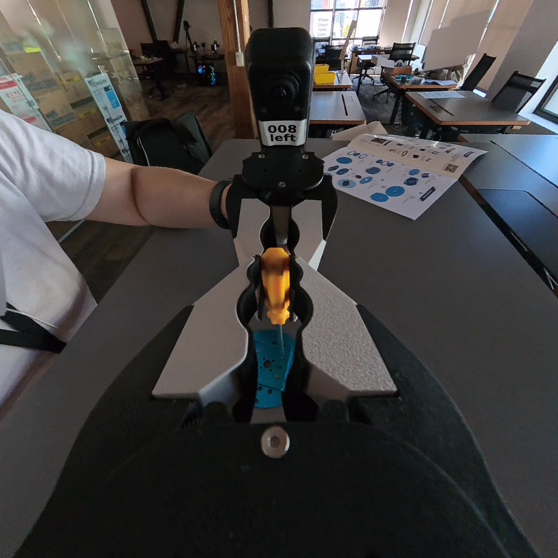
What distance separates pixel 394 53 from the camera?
4.187 m

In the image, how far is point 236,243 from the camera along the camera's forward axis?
6.91 inches

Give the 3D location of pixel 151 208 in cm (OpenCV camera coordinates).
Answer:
(-19.5, -10.9, 35.9)

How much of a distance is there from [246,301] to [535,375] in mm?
311

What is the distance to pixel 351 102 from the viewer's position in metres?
2.594

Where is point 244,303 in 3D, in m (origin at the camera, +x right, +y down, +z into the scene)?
(-0.014, 0.010, 0.098)

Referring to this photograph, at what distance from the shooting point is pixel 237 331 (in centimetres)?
8.3

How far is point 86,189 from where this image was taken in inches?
13.16

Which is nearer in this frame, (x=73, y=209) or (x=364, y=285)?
(x=364, y=285)

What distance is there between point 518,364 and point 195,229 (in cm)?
45.7

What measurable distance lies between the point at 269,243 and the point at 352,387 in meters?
0.149

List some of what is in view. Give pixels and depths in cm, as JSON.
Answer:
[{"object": "blue round plate", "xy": [265, 392], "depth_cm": 22.3}, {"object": "bare forearm", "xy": [157, 199], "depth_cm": 34.9}, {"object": "printed instruction sheet", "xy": [401, 175], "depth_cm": 51.6}]

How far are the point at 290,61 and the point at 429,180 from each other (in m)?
0.482

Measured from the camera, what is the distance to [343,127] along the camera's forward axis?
2.268 meters

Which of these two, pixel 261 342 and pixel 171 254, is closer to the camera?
pixel 261 342

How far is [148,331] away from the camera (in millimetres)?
272

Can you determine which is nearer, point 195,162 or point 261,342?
point 261,342

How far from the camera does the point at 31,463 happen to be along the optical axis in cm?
19.1
